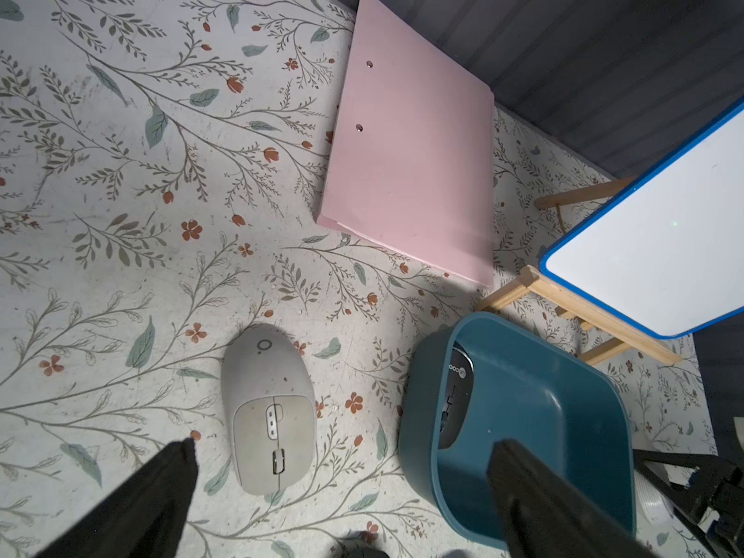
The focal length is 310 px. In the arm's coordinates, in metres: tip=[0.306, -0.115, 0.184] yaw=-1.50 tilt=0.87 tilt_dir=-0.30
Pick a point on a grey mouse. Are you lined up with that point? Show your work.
Grey mouse: at (269, 409)
Spot straight below the gripper: (259, 419)
Gap right in the picture ≈ 0.006 m
Gap up in the picture ≈ 0.006 m
Picture right, in the arm's axes = (cos(yaw), sin(yaw)) = (cos(-1.50), sin(-1.50)) = (0.071, -0.997)
Picture up, in the arm's axes = (-sin(yaw), cos(yaw)) = (0.997, 0.071)
Move = gap right * picture right + gap up * picture up = 0.006 * (0.071, -0.997) + 0.006 * (0.997, 0.071) = (0.006, -0.006) m
Goal = tip + move = (0.306, -0.115) + (0.006, -0.006) = (0.312, -0.121) m
Length of the move = sqrt(0.006^2 + (-0.006)^2) = 0.008 m
Lined up (within 0.02 m)? 0.008 < 0.02, so yes
